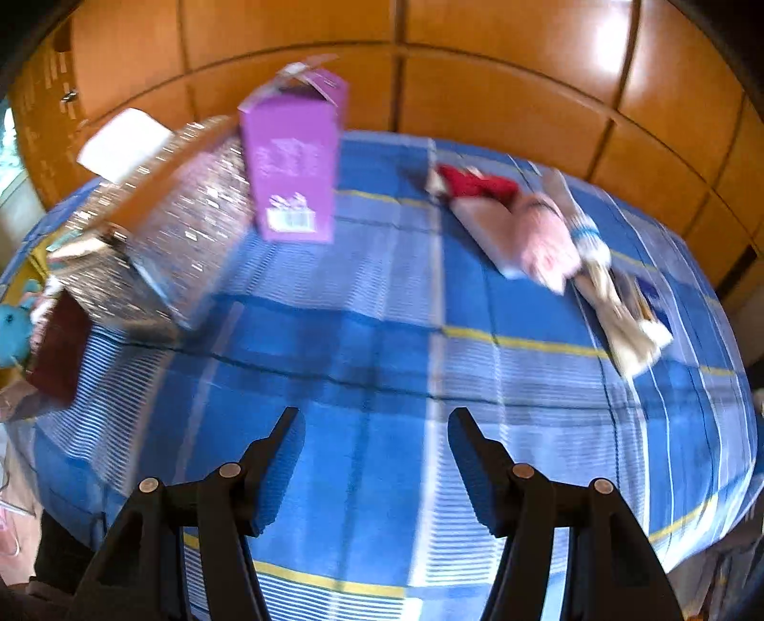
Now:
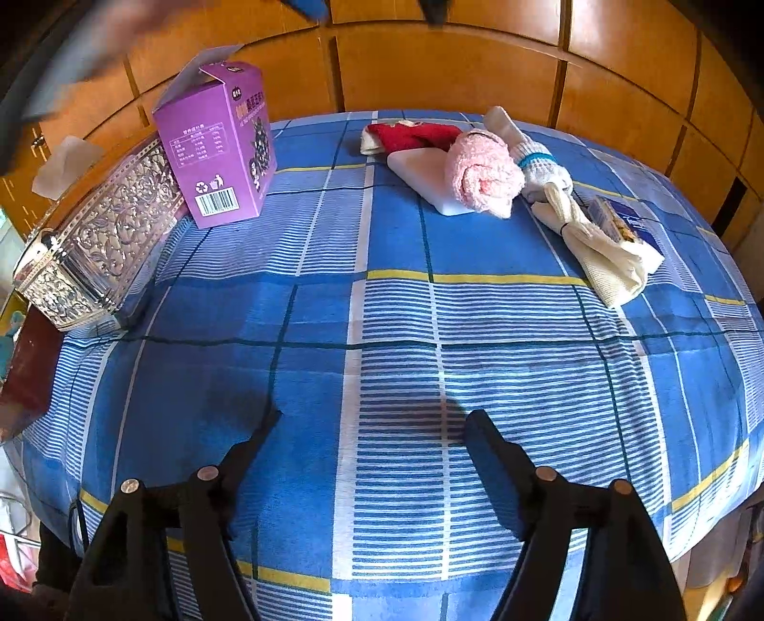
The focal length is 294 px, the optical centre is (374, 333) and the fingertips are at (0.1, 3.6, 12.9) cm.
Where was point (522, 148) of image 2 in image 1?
[575, 221]
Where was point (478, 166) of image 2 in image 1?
[546, 244]
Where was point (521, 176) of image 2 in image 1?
[577, 257]
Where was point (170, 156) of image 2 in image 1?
[252, 163]
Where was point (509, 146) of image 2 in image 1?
[563, 215]
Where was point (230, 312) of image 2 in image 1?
[316, 346]
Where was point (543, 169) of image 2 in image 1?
[590, 245]
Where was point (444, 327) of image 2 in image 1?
[505, 388]
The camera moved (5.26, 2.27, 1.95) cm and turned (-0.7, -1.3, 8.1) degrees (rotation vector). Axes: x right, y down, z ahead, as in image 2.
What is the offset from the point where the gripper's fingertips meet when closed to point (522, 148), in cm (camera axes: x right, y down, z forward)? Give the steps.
In image 1: (575, 221)
Lens distortion: too large to triangulate
Estimated depth ≈ 19.2 cm
Right of the camera ≈ 12.7 cm
Down from the camera ≈ -15.9 cm
From the fingertips = (right, down, depth) − fingertips = (12.7, -15.9, 19.2) − (0.1, 3.6, 12.9) = (12.6, -19.5, 6.3) cm
Would closing now pinch that exact spot? no
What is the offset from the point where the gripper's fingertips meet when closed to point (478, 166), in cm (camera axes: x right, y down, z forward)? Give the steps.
In image 1: (546, 244)
Lens distortion: too large to triangulate
Estimated depth ≈ 15.4 cm
Right of the camera ≈ 6.5 cm
Down from the camera ≈ -10.5 cm
From the fingertips = (right, down, depth) − fingertips = (6.5, -10.5, 15.4) − (0.1, 3.6, 12.9) = (6.4, -14.1, 2.5) cm
Would closing now pinch that exact spot? no
